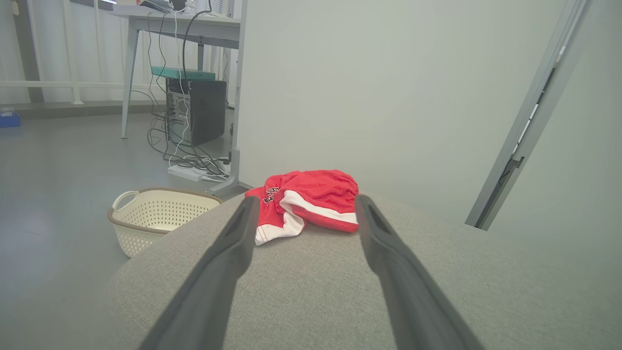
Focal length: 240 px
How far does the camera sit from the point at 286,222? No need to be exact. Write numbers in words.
Thirty-five centimetres.
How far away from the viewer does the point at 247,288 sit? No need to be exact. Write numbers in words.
Twenty-six centimetres.
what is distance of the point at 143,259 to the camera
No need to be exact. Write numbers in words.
Twenty-nine centimetres.
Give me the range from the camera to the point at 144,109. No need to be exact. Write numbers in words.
Two hundred thirty-six centimetres.
